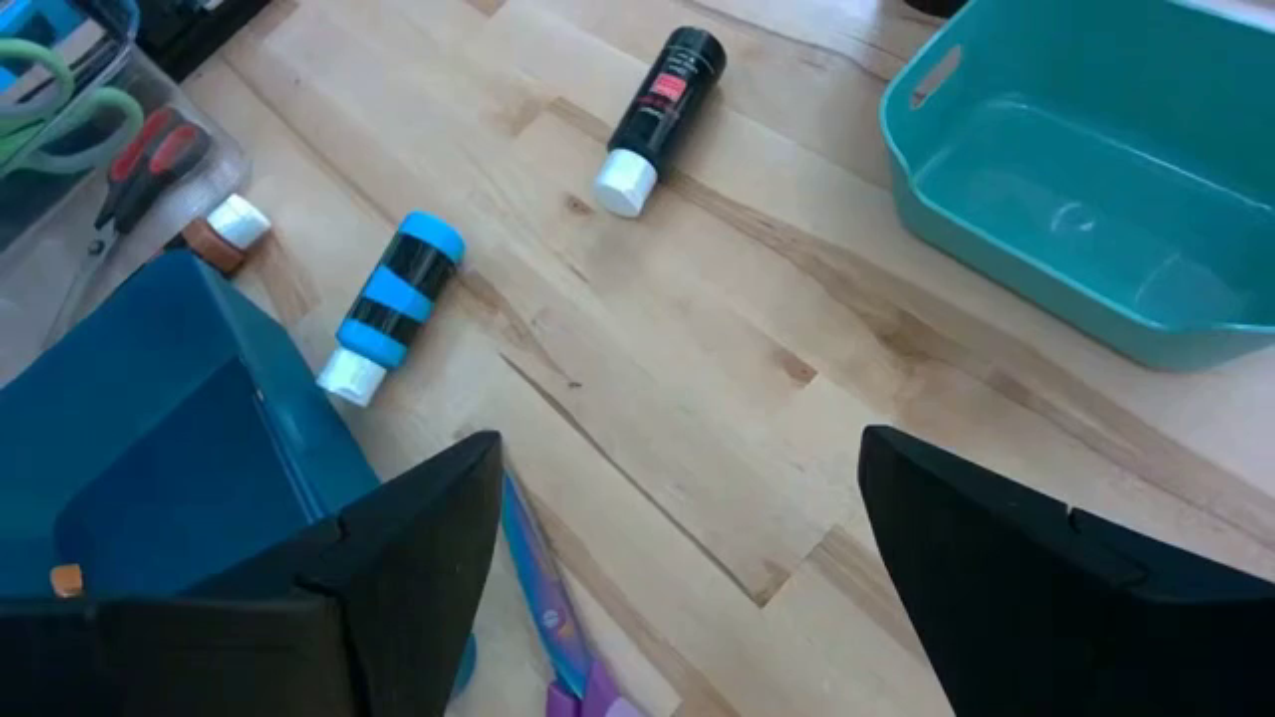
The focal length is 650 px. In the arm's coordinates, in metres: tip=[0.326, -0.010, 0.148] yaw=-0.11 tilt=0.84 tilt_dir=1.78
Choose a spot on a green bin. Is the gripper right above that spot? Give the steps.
Green bin: pixel (1086, 200)
Where the gripper would land: (800, 564)
Offset right in the image ≈ 0.132 m
Offset up in the image ≈ 0.139 m
Image right, in the arm's axes = (cos(yaw), sin(yaw)) = (cos(-0.11), sin(-0.11)) = (0.994, -0.110)
Image up, in the arm's axes = (-sin(yaw), cos(yaw)) = (0.110, 0.994)
Move = offset right · image right + offset up · image up = 0.132 · (0.994, -0.110) + 0.139 · (0.110, 0.994) = (0.146, 0.124) m
Goal = tip + move = (0.326, -0.010) + (0.146, 0.124) = (0.472, 0.114) m
Distance to move = √(0.146² + 0.124²) = 0.192 m
Lined up (within 0.02 m)? 0.192 ≥ 0.02, so no
